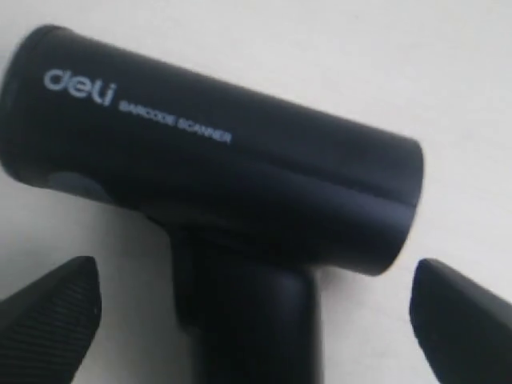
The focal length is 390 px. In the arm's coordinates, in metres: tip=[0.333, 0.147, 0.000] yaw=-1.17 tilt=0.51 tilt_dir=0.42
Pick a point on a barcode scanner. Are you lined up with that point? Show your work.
Barcode scanner: pixel (216, 176)
Spot straight below the gripper: (260, 286)
Offset right in the picture ≈ -0.012 m
Offset up in the picture ≈ 0.030 m
Picture right, in the arm's axes = (cos(yaw), sin(yaw)) = (cos(-1.17), sin(-1.17)) = (0.390, -0.921)
Picture up, in the arm's axes = (-sin(yaw), cos(yaw)) = (0.921, 0.390)
Move = offset right · picture right + offset up · picture up = -0.012 · (0.390, -0.921) + 0.030 · (0.921, 0.390) = (0.023, 0.023) m
Target = tip + move = (0.333, 0.147) + (0.023, 0.023) = (0.356, 0.170) m
Length of the move = √(0.023² + 0.023²) = 0.033 m
Lined up (within 0.02 m)? 0.033 ≥ 0.02, so no
